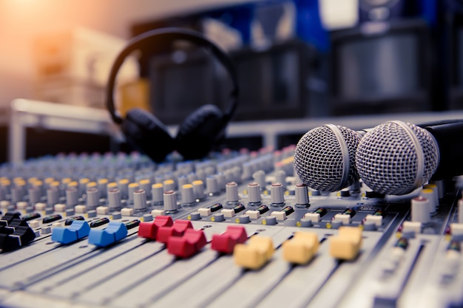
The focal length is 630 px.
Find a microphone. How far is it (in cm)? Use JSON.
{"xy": [328, 157], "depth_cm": 48.2}
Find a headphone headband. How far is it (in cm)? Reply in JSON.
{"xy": [169, 38], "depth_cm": 77.9}
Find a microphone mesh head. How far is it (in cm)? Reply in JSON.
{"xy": [396, 157], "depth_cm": 44.9}
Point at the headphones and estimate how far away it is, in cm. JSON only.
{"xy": [193, 125], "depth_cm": 71.5}
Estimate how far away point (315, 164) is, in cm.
48.5
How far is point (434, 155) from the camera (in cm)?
45.8
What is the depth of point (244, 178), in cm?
60.4
